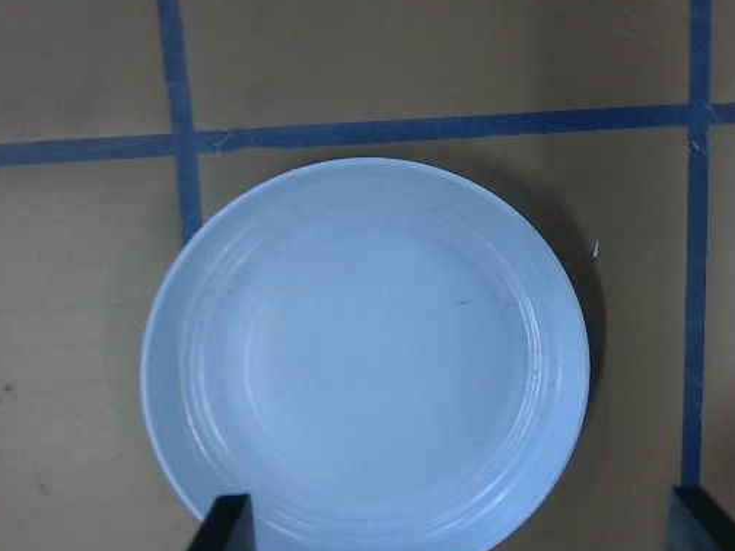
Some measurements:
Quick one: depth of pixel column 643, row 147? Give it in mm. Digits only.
310
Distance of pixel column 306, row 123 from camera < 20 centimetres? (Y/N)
N
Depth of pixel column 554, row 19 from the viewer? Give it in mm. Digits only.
300
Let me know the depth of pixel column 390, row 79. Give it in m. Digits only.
0.307
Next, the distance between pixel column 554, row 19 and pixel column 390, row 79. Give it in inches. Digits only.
3.1
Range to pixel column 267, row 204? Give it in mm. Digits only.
298
